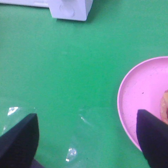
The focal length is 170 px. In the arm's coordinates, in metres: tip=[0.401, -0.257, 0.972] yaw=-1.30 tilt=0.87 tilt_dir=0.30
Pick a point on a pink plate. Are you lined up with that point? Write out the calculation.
Pink plate: pixel (144, 91)
Going straight down, the gripper lands at: (87, 155)
Error right in the image ≈ 0.119 m
Error up in the image ≈ 0.118 m
Image right, in the arm's axes = (cos(yaw), sin(yaw)) = (cos(-1.30), sin(-1.30)) = (0.267, -0.964)
Image up, in the arm's axes = (-sin(yaw), cos(yaw)) = (0.964, 0.267)
Move = error right × image right + error up × image up = 0.119 × (0.267, -0.964) + 0.118 × (0.964, 0.267) = (0.146, -0.083) m
New position = tip + move = (0.401, -0.257) + (0.146, -0.083) = (0.547, -0.340) m
Distance to move = √(0.146² + (-0.083)²) = 0.168 m
Lined up (within 0.02 m)? 0.168 ≥ 0.02, so no
